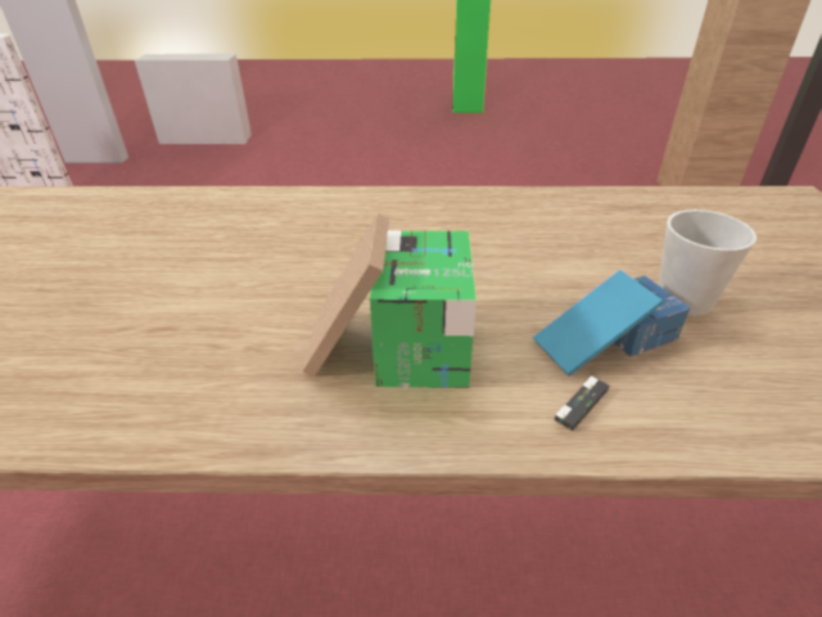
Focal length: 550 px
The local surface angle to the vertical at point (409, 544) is 90 deg.
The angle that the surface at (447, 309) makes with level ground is 90 deg.
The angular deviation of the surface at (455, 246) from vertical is 90 deg.
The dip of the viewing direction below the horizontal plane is 38 deg.
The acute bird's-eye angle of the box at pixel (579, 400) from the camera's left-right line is 47 deg.
